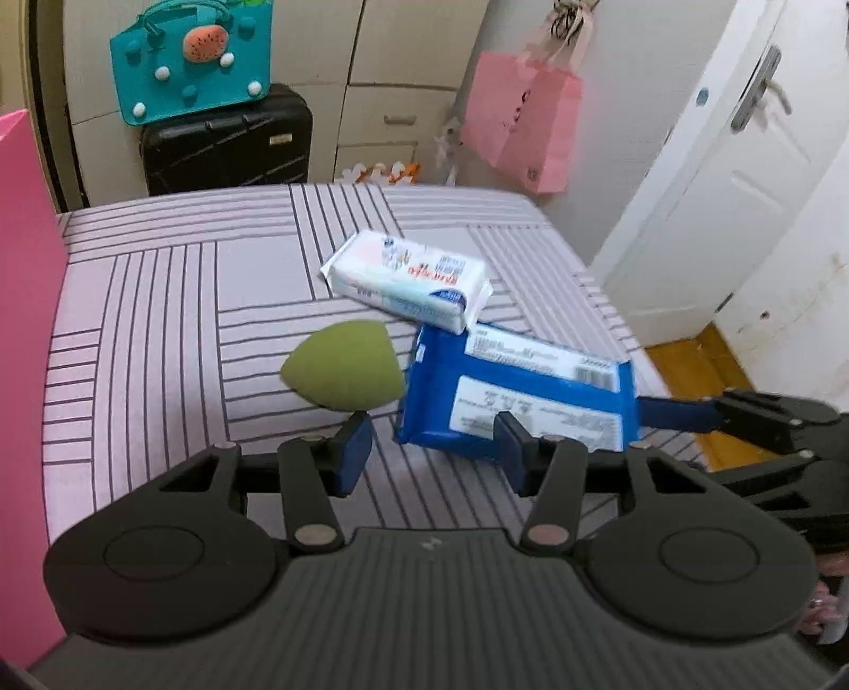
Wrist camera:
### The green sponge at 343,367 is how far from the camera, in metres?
0.161m

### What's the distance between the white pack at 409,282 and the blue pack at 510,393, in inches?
3.0in

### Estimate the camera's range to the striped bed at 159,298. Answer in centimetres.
18.6cm

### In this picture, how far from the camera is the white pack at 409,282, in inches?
8.1in

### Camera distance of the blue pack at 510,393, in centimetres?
19.1cm

